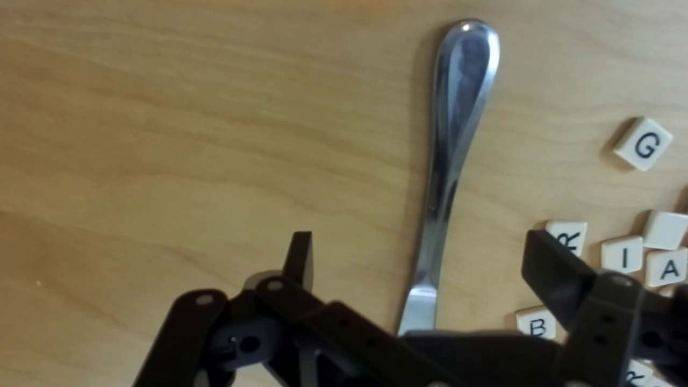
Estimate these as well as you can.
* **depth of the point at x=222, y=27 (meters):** 0.154
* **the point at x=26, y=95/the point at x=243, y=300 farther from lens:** point at x=26, y=95
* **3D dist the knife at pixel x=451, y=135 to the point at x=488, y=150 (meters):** 0.021
